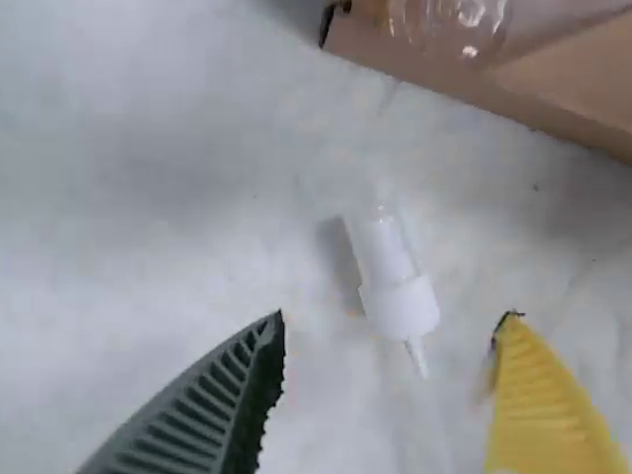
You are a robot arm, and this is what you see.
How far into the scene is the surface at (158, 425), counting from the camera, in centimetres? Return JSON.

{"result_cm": 9.0}

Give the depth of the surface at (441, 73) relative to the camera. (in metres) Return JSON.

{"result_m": 0.147}

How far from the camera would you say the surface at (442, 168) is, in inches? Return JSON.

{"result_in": 6.8}

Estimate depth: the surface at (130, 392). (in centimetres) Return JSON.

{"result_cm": 17.2}

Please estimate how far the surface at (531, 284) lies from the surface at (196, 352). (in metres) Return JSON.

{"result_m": 0.116}

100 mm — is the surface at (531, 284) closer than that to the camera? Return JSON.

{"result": false}

